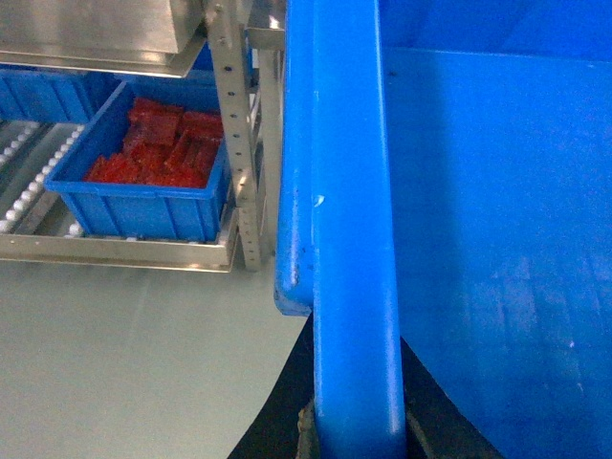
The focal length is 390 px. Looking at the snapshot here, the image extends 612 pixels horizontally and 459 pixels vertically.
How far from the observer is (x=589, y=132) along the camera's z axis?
28.0 centimetres

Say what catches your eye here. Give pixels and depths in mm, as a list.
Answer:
- smaller blue box (144, 190): 810 mm

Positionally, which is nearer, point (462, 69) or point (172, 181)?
point (462, 69)

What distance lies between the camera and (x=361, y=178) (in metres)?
0.07

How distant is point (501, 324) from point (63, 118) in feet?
4.47

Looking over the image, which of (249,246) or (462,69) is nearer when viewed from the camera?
(462,69)

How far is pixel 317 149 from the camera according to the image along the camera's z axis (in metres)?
0.08

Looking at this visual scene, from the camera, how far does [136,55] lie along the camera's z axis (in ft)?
1.53

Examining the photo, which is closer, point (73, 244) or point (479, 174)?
point (479, 174)

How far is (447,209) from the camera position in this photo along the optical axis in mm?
254

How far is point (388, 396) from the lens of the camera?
0.06 m

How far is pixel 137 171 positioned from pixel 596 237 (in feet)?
3.03

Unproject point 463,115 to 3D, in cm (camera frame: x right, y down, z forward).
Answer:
(10.6, -8.9, 27.7)

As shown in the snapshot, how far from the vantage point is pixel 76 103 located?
3.752ft

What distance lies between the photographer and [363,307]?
2.72 inches

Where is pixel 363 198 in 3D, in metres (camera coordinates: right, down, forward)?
(0.009, -0.008, 0.074)

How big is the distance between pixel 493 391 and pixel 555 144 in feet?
0.59

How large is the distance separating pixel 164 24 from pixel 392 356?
481 millimetres
